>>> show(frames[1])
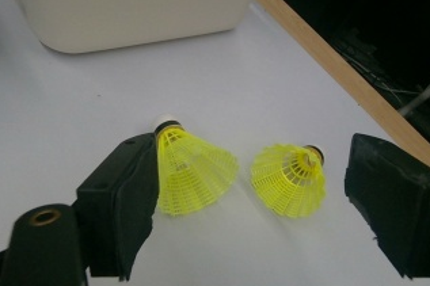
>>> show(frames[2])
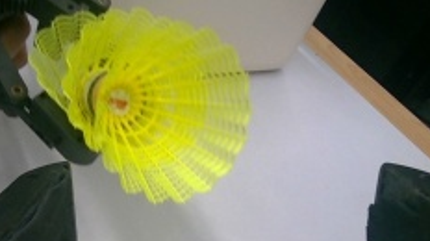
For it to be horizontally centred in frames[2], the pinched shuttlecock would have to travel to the right.
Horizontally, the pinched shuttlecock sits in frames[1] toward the right.
